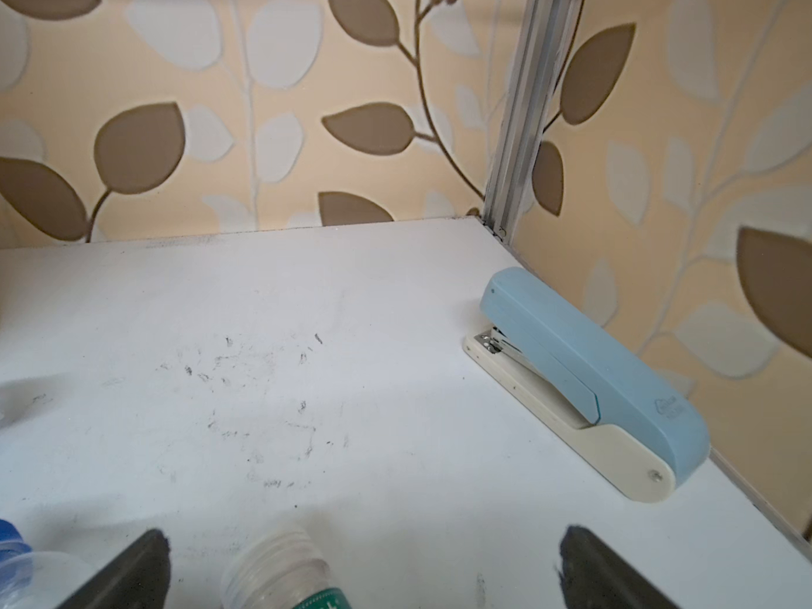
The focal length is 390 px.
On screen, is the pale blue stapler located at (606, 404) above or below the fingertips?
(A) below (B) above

(B)

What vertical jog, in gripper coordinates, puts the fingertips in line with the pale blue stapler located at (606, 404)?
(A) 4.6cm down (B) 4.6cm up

(A)

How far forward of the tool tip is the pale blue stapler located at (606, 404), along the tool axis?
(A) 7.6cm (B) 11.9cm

(B)

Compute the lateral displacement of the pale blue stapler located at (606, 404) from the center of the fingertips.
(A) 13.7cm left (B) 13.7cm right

(B)

